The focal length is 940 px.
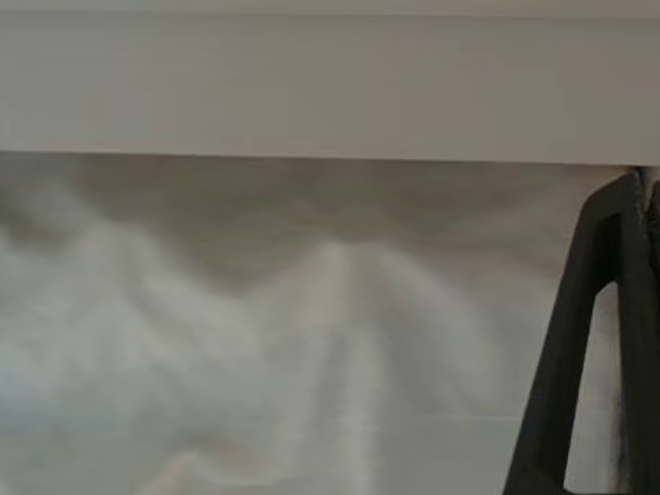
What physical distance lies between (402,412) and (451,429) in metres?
0.042

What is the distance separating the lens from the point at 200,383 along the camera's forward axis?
801 mm

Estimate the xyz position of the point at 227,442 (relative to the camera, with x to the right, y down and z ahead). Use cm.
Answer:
(-7.9, 16.0, 81.5)

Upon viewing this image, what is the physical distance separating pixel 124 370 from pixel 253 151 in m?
0.359

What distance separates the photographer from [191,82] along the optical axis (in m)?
0.496

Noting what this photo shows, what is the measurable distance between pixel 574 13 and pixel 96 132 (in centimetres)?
26.2

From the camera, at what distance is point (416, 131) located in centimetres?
48.5

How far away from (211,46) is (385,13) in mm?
89

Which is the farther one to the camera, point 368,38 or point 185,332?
point 185,332

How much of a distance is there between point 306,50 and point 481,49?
0.085 meters

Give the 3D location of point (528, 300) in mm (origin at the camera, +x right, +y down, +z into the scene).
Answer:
(152, 40, 708)

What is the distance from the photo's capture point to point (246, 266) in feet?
2.464

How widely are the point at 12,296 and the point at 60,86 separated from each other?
0.359 m

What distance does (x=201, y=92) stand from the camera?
0.499m

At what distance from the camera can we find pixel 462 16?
0.428 m

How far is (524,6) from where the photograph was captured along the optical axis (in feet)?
1.367

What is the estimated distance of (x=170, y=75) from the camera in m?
0.496

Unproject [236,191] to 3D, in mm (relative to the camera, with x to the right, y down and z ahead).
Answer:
(-70, -46, 792)

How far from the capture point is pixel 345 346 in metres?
0.735
